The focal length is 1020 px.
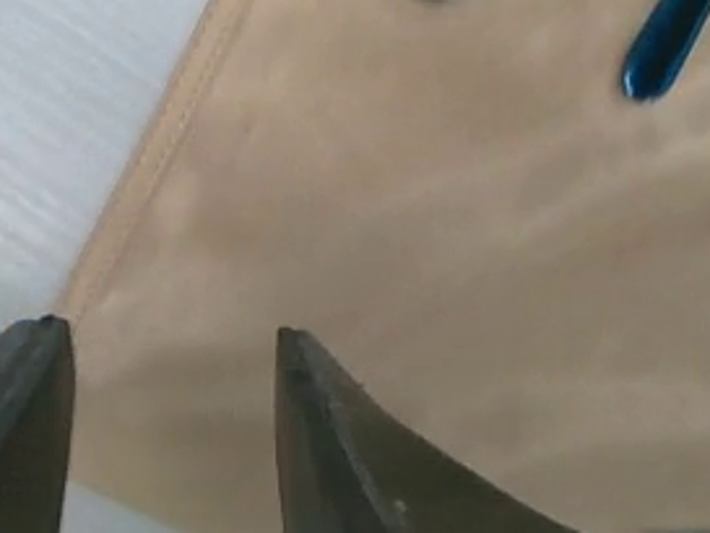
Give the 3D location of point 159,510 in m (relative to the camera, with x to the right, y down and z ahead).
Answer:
(-0.047, 0.058, 0.240)

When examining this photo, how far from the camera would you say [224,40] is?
22.2 centimetres

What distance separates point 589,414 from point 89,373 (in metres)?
0.115

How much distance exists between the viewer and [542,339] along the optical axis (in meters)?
0.240

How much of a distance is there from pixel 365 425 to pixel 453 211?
0.133m

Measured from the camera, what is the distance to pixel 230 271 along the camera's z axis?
23.1 centimetres

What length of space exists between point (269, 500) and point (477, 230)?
79 mm

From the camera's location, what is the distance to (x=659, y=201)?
237 mm

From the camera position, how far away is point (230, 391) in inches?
9.32

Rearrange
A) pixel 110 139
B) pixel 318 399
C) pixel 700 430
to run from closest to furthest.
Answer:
pixel 318 399, pixel 110 139, pixel 700 430

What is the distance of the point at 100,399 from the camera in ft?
0.771

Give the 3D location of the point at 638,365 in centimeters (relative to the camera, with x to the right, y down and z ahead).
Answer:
(6.3, 2.2, 24.3)

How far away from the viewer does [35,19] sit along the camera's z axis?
0.713ft

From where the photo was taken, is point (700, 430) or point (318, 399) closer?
point (318, 399)

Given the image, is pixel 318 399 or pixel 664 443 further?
pixel 664 443

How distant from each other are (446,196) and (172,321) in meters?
0.068

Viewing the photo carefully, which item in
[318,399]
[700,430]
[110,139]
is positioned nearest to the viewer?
[318,399]

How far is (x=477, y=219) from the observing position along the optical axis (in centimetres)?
23.4

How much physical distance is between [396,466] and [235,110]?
0.145m

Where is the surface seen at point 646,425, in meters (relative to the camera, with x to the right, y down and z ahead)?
(0.065, 0.036, 0.245)

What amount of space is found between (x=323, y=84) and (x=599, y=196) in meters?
0.066

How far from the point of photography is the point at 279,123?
22.7 cm
